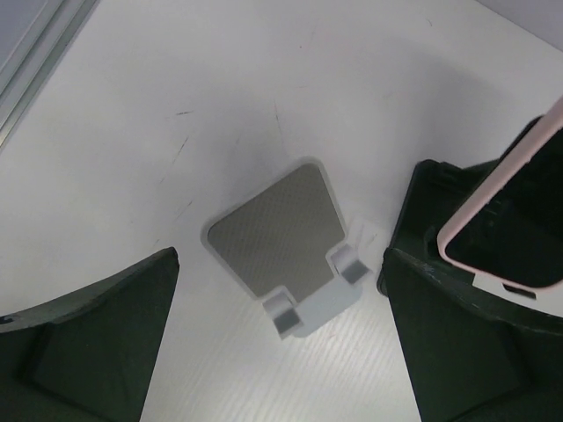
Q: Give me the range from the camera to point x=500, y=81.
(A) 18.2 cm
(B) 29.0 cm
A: (B) 29.0 cm
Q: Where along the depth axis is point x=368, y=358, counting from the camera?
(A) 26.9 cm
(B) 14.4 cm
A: (A) 26.9 cm
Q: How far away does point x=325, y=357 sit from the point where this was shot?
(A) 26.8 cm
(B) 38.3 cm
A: (A) 26.8 cm
